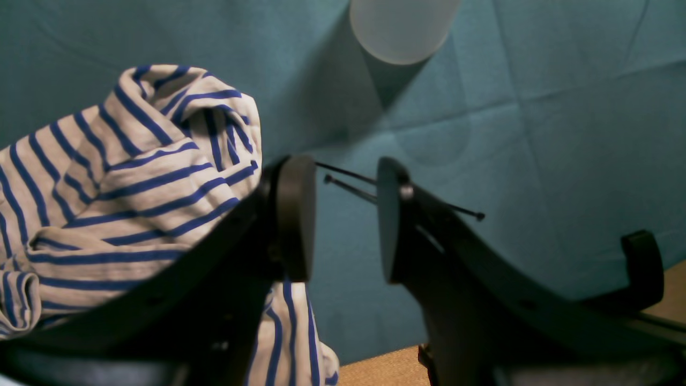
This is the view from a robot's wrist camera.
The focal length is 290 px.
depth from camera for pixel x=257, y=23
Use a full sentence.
From the look of it, pixel x=257, y=23 is 9.2 inches from the camera.
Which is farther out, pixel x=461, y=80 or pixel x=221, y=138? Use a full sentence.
Depth comparison of pixel x=461, y=80 and pixel x=221, y=138: the farther is pixel x=461, y=80.
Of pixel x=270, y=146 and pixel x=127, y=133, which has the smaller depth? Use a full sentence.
Weighing pixel x=270, y=146 against pixel x=127, y=133 for camera distance, the nearer is pixel x=127, y=133.
